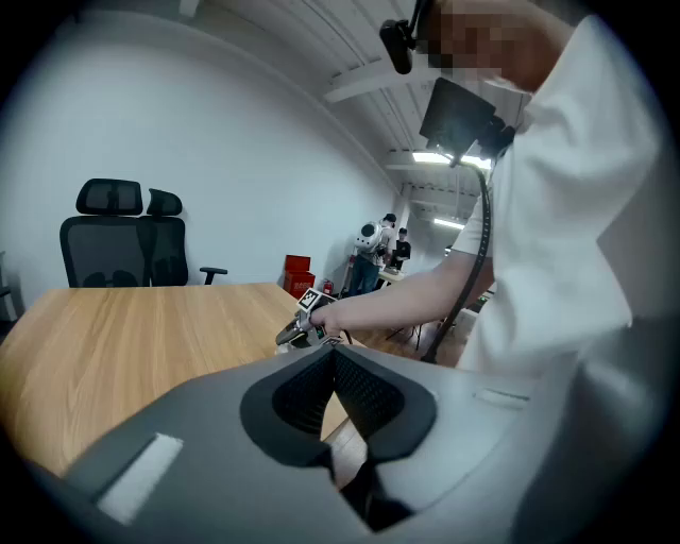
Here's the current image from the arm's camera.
depth to pixel [430, 208] (meters) = 3.57
d(pixel [435, 180], pixel [307, 269]) (meters) = 2.60
pixel [287, 188]–pixel [232, 361] distance (meters) = 1.53
lens-to-pixel [232, 361] distance (meters) = 0.32
pixel [287, 188]/pixel [286, 253] farther from lens = pixel [286, 253]
measured distance pixel [286, 253] to pixel [461, 182] (meters) = 2.89
pixel [435, 180] camera depth (meters) = 2.33
